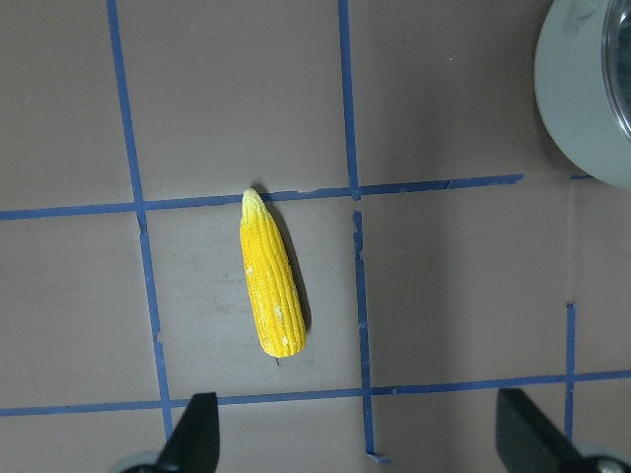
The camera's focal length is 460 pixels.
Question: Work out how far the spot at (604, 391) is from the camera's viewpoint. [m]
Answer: ~0.541 metres

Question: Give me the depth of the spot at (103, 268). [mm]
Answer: ~520 millimetres

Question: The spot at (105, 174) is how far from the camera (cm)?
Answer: ~50.1 centimetres

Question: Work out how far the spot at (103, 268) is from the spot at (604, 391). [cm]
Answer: ~60.6 centimetres

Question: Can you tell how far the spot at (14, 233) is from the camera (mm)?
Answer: ~513 millimetres

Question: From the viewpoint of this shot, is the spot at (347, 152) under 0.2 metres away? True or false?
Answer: False

